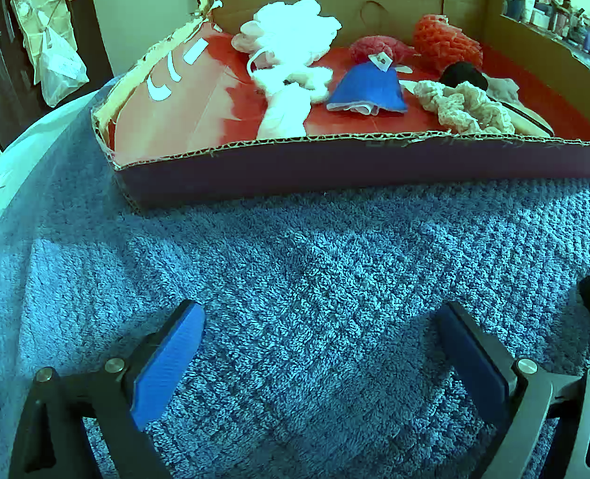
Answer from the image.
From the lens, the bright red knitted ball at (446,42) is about 205 millimeters away.
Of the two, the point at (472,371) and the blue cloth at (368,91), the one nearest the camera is the point at (472,371).
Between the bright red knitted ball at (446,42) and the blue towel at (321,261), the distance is 255 millimeters.
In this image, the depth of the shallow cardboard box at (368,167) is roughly 121 millimeters.
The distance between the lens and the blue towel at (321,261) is 120 millimeters.
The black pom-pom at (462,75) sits 179 millimeters from the camera.
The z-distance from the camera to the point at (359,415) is 83 millimeters.
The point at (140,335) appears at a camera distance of 105 millimeters.
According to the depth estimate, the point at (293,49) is 220 millimeters from the camera.
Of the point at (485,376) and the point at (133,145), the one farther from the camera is the point at (133,145).
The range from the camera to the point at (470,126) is 141 millimeters.
